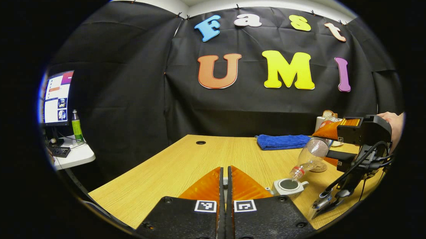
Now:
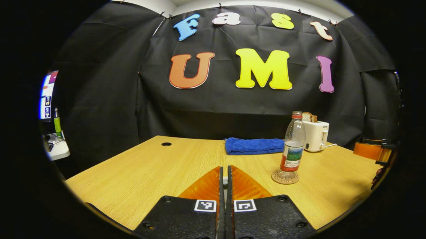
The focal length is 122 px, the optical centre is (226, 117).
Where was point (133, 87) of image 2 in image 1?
[160, 87]
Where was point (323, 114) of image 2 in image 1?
[342, 112]
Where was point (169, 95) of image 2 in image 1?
[199, 95]
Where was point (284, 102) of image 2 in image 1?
[308, 101]
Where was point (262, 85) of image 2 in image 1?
[288, 85]
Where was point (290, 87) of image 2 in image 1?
[313, 87]
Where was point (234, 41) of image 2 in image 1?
[258, 43]
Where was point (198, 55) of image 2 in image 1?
[225, 56]
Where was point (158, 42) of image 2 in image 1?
[180, 43]
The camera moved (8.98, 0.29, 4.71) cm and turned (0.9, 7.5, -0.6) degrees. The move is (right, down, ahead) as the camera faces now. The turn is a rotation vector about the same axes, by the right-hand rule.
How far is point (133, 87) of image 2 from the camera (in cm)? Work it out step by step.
In image 1: (160, 87)
Lens distortion: too large to triangulate
Estimated depth ≈ 67.1 cm
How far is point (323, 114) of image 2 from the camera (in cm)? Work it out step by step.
In image 1: (342, 112)
Lens distortion: too large to triangulate
Estimated depth ≈ 63.7 cm
